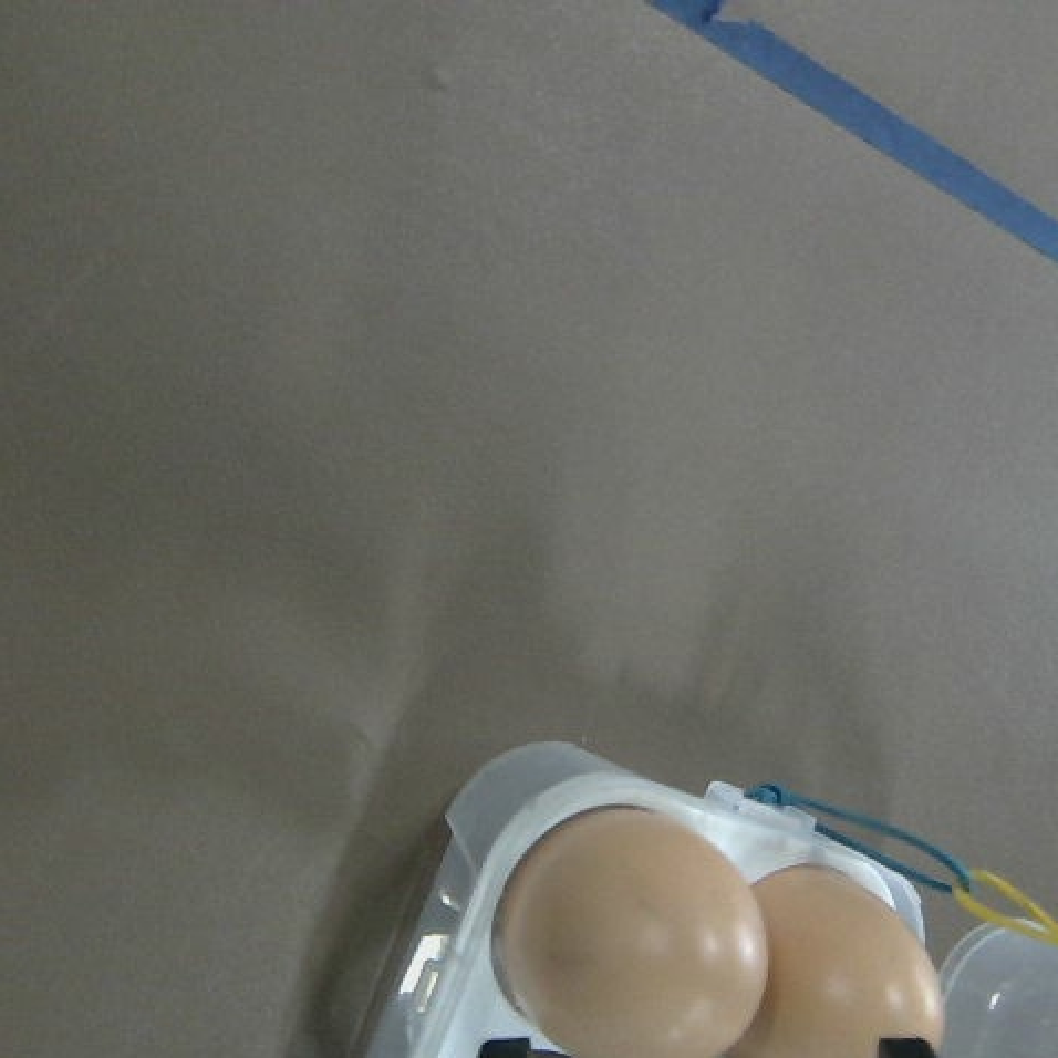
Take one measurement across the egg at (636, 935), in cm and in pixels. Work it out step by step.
True size ≈ 4.8 cm
Endpoints: (494, 935), (764, 935)
Apparent size = 764 - 494 = 270 px
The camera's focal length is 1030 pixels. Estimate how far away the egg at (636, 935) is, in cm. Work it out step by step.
Distance = focal length · true size / apparent size = 1030 · 4.8 / 270 = 18.3 cm
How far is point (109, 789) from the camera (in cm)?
18.5
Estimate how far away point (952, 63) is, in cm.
26.0
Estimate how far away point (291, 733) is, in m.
0.198
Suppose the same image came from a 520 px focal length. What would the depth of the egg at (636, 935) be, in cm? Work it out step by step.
Distance = focal length · true size / apparent size = 520 · 4.8 / 270 = 9.2 cm
